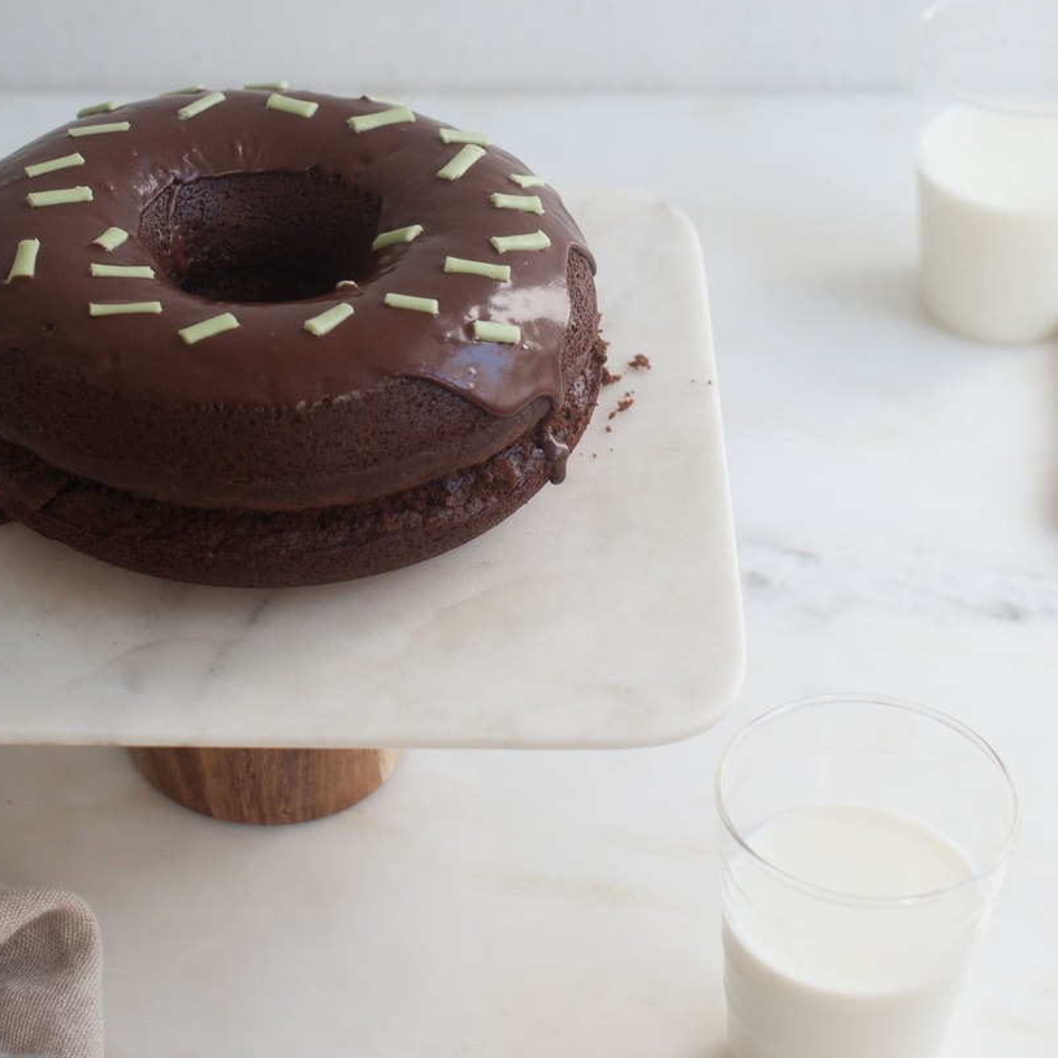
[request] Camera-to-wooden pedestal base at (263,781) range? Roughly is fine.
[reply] ~0.92 metres
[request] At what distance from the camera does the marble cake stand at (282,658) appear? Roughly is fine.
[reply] ~0.83 metres
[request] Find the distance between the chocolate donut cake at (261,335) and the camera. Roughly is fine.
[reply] ~0.83 metres
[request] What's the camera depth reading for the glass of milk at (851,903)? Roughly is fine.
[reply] ~0.78 metres
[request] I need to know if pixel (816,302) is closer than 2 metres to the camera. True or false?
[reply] true
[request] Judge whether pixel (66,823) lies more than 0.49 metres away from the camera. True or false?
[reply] true
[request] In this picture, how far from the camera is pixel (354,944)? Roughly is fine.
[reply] ~0.89 metres
